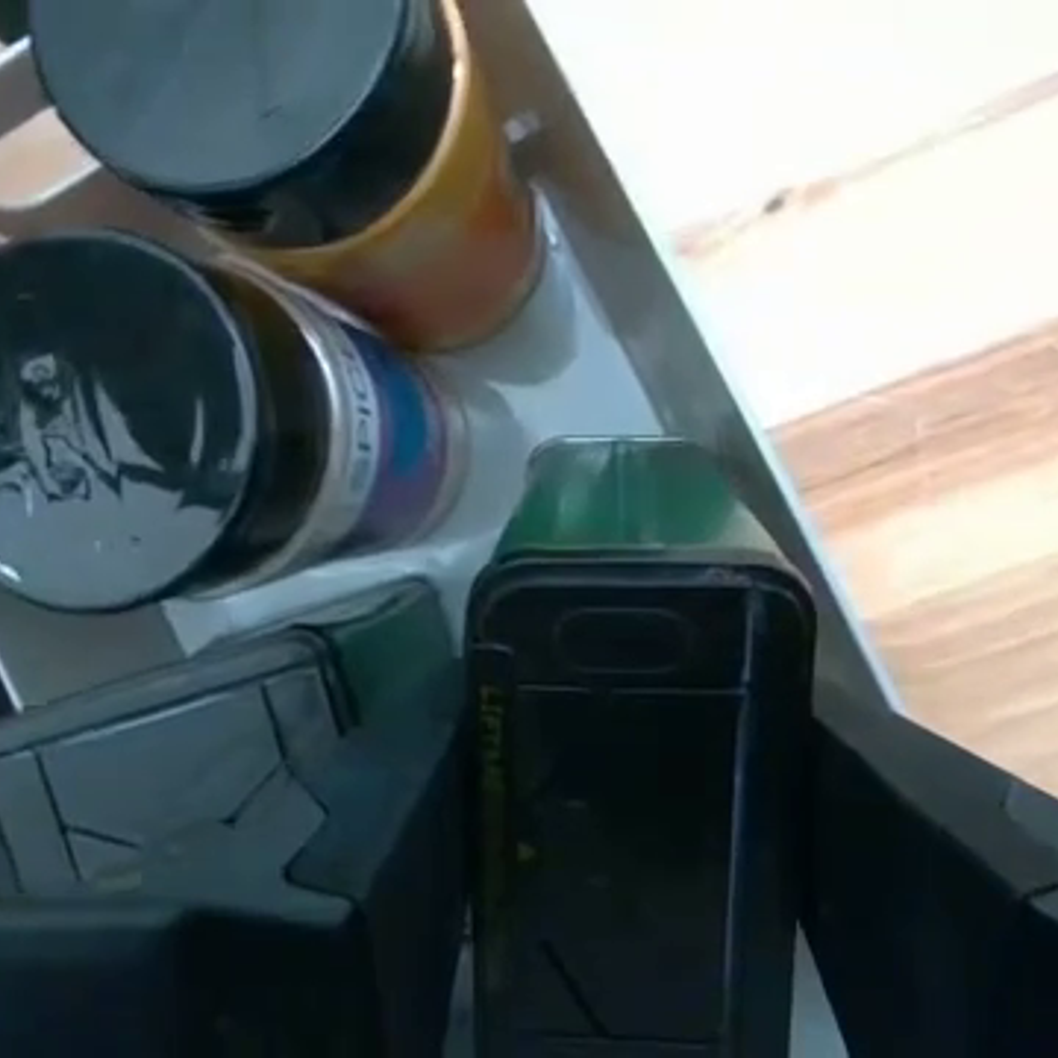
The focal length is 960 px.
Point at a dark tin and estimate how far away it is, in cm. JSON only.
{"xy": [260, 104], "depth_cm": 10.5}
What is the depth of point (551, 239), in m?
0.209
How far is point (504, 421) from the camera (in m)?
0.213
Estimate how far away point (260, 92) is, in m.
0.105
